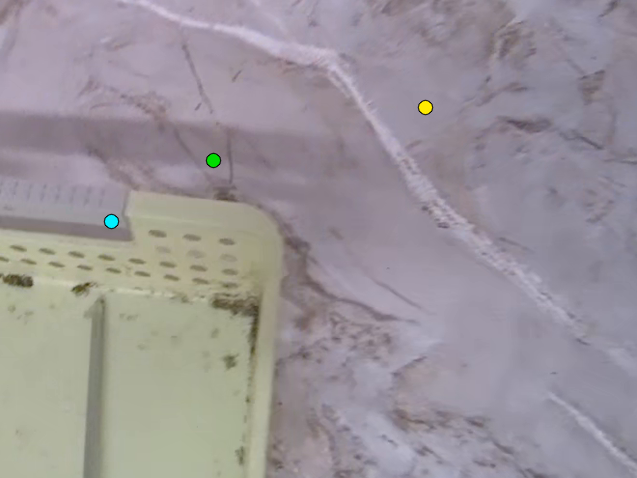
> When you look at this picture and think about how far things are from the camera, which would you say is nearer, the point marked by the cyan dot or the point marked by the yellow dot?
The point marked by the cyan dot
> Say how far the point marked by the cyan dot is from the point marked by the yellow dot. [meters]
0.192 metres
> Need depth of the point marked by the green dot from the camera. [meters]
0.353 metres
